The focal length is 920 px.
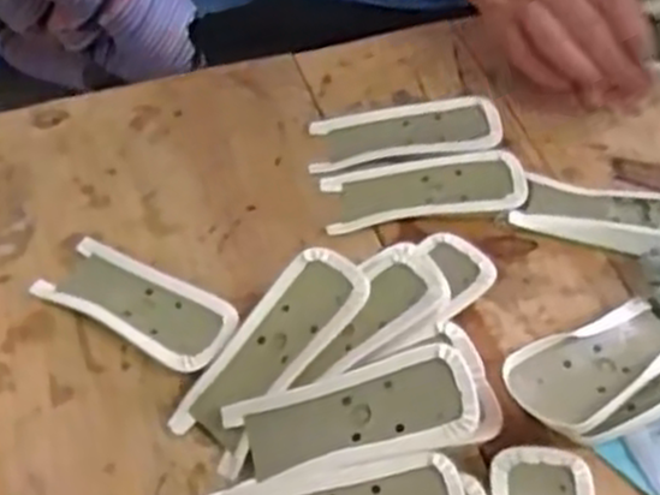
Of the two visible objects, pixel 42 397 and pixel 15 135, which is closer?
pixel 42 397

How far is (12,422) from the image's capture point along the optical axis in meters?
0.46

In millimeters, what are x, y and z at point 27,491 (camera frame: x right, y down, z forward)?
(-143, 116, 433)

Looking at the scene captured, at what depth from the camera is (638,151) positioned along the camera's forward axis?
1.921 ft

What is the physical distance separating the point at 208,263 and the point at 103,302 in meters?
0.06

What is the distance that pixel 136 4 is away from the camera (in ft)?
4.99

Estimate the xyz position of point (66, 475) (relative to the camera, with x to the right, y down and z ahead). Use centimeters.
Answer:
(-12.7, 11.0, 44.1)

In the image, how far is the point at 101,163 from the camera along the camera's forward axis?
573mm

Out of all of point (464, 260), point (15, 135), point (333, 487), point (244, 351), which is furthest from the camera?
point (15, 135)

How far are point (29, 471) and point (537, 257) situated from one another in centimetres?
29.6

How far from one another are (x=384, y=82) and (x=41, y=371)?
11.78 inches

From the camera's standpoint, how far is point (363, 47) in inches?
25.62

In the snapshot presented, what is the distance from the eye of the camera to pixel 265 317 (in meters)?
0.46

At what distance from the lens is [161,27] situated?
1.56 m

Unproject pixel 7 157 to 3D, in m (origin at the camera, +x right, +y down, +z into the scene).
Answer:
(-0.202, -0.056, 0.575)

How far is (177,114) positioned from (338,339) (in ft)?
0.74

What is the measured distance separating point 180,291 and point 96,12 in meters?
1.13

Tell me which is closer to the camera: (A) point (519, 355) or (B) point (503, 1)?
(A) point (519, 355)

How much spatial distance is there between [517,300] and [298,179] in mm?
155

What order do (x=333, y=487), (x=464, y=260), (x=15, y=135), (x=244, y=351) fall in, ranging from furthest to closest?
(x=15, y=135) > (x=464, y=260) > (x=244, y=351) > (x=333, y=487)

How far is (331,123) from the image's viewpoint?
0.60 m

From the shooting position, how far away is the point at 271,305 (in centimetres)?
46.1
